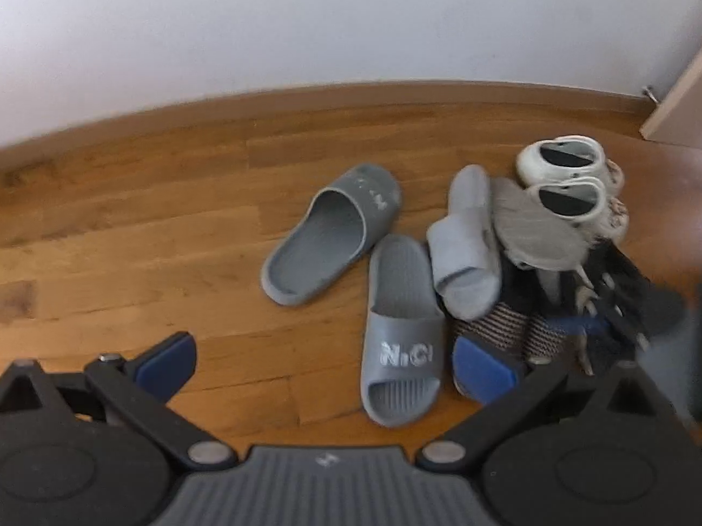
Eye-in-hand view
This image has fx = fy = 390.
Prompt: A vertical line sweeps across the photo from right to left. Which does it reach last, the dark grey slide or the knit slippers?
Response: The dark grey slide

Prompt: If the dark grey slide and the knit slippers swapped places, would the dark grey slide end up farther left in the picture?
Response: No

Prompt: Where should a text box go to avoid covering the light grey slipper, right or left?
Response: Left

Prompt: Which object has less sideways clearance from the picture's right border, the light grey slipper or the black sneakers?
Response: The black sneakers

